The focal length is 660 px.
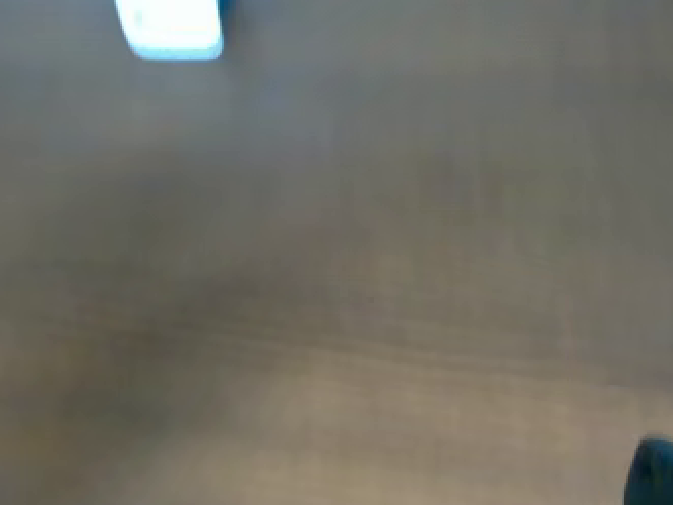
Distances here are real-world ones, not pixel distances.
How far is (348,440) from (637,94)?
1.108 ft

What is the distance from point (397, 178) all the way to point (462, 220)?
0.190 ft

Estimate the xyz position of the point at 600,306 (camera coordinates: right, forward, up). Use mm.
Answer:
(156, 401, -32)

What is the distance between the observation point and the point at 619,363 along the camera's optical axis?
0.38 metres

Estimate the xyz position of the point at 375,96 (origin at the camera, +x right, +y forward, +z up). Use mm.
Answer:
(30, 522, 124)

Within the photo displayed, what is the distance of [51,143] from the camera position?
1.717 ft

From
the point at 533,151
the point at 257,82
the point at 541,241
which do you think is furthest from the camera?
the point at 257,82

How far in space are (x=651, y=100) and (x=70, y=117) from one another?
459 millimetres

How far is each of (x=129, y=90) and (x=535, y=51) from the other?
1.116 ft

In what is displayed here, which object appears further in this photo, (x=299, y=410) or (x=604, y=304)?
(x=604, y=304)

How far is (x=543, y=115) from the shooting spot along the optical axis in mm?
495

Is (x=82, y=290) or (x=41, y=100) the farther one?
(x=41, y=100)

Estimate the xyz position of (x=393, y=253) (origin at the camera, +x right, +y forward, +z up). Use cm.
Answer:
(3.7, 43.5, 0.0)

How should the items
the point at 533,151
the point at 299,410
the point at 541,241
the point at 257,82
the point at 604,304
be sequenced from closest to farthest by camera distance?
the point at 299,410 → the point at 604,304 → the point at 541,241 → the point at 533,151 → the point at 257,82

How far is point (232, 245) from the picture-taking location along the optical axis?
1.473 ft

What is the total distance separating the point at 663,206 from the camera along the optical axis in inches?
17.28

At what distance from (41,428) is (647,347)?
353mm

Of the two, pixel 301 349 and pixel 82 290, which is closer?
pixel 301 349

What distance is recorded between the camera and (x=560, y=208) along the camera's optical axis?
1.457 ft

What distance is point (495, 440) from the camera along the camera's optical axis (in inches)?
14.18

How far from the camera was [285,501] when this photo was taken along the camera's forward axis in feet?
1.15

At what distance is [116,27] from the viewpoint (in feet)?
2.00

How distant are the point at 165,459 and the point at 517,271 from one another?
23.8 cm
